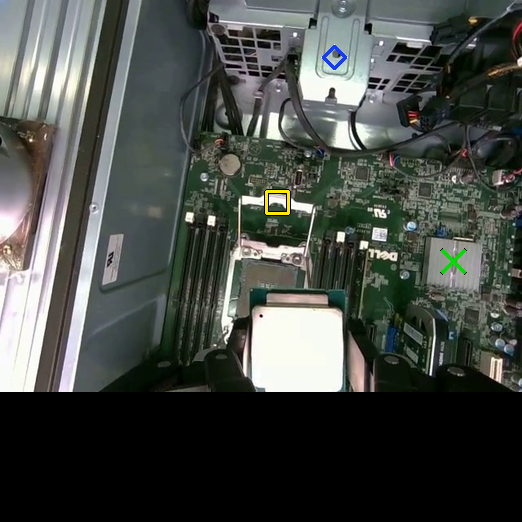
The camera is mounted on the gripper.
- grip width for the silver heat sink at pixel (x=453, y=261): 0.047 meters
